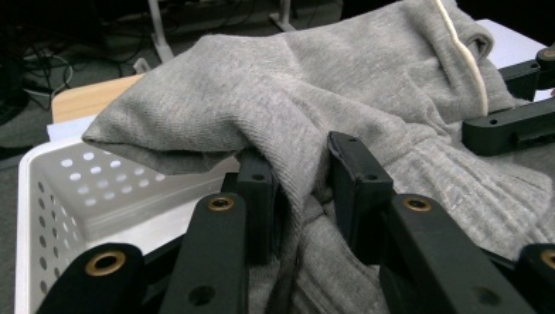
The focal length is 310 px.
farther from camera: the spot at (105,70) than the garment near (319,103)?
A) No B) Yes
B
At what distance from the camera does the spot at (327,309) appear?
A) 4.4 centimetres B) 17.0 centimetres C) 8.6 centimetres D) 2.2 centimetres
C
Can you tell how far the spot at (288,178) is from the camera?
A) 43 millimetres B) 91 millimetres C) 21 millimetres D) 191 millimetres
B
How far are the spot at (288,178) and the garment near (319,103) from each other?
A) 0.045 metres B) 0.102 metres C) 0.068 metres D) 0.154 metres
A
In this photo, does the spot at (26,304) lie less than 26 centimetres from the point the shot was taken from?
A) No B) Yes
B
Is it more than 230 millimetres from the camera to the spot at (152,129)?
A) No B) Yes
A
